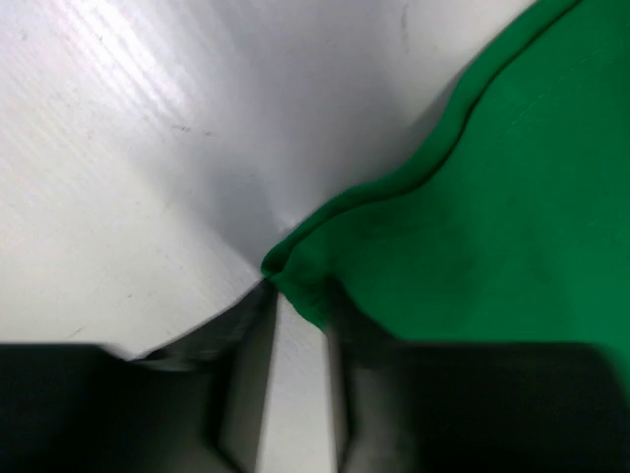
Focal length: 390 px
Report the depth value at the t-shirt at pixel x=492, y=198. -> 13.0cm
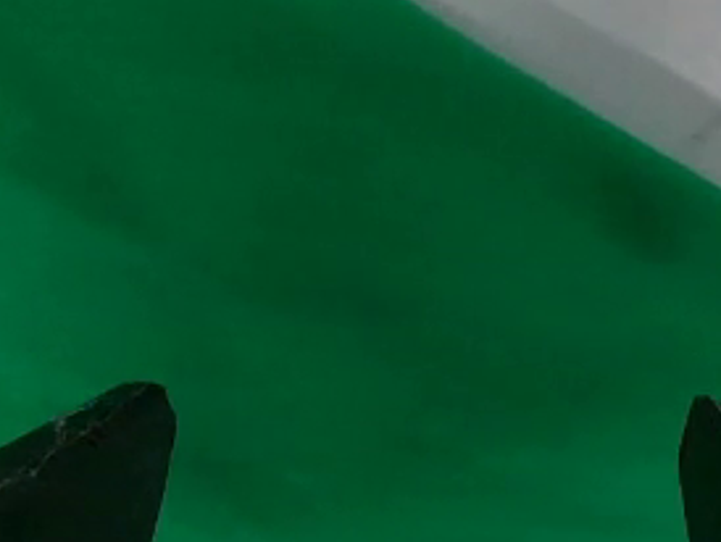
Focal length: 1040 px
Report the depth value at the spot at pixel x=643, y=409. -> 19.1cm
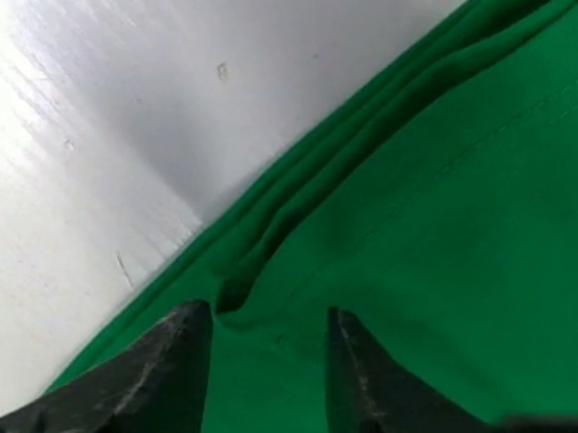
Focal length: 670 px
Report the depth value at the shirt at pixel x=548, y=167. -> 15.8cm
